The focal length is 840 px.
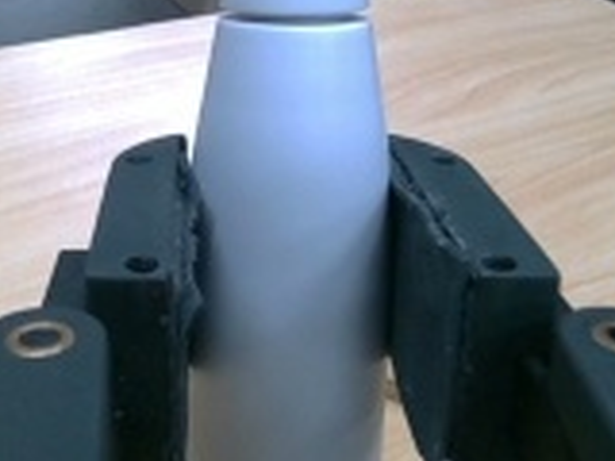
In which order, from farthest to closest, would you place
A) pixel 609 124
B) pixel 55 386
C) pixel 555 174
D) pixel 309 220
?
pixel 609 124 > pixel 555 174 > pixel 309 220 > pixel 55 386

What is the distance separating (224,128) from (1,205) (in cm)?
23.5

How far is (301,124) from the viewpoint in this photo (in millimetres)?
88

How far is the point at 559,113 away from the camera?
0.422 meters

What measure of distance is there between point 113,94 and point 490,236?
0.317 metres

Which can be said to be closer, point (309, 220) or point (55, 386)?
point (55, 386)

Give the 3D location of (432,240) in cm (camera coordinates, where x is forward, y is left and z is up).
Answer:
(8.4, -1.2, -0.1)

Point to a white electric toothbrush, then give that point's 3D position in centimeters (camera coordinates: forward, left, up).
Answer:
(286, 278), at (9.0, 0.3, -0.5)

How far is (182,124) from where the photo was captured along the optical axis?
36.2 cm

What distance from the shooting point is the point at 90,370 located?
0.065 metres

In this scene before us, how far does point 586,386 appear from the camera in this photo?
0.226ft

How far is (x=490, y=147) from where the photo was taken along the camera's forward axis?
1.264 ft

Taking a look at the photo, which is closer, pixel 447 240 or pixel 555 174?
pixel 447 240

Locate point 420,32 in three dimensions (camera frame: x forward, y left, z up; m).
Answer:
(0.477, -0.063, 0.113)

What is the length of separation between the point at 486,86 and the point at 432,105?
40 mm

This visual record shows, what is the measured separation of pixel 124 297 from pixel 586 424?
3.8 cm

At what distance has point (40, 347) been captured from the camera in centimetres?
6.8

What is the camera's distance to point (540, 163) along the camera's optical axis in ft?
1.254
